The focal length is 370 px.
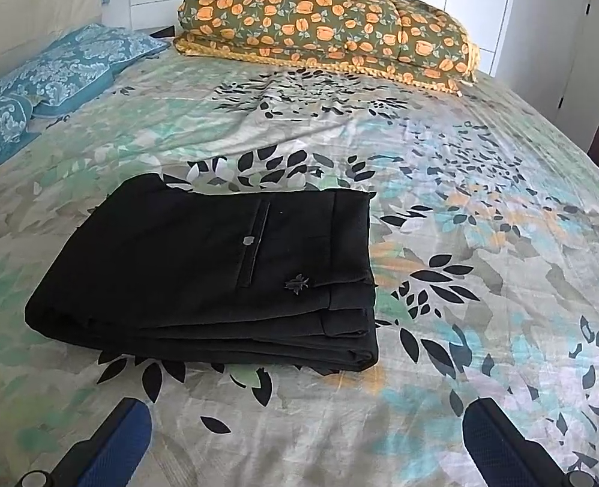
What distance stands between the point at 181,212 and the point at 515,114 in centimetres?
102.8

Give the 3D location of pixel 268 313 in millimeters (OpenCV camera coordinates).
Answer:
(-23, 51, 267)

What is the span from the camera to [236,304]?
0.897 feet

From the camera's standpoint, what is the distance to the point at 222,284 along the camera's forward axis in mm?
289

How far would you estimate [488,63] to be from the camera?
78.25 inches

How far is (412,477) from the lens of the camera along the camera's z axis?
20.7 centimetres

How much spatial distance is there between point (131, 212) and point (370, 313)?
0.28m

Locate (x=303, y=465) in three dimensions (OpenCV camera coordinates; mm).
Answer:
(2, 149, 217)

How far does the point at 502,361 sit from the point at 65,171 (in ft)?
2.27

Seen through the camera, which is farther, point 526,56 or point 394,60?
point 526,56

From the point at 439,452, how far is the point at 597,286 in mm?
373

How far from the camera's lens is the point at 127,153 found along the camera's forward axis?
58.8 centimetres

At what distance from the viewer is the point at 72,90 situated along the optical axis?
2.721ft

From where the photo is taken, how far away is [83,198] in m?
0.49

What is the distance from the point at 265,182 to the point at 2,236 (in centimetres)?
40.7

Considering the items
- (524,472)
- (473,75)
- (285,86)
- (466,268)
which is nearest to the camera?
(524,472)

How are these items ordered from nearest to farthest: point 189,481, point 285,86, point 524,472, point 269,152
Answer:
point 524,472 → point 189,481 → point 269,152 → point 285,86

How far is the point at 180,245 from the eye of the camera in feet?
1.09

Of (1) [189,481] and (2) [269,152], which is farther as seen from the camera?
(2) [269,152]

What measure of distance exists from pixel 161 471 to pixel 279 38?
110.0 centimetres

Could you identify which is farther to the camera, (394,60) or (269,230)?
(394,60)

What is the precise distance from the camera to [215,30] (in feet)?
3.23

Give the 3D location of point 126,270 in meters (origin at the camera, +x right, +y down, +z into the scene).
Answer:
(-0.155, 0.021, 0.306)
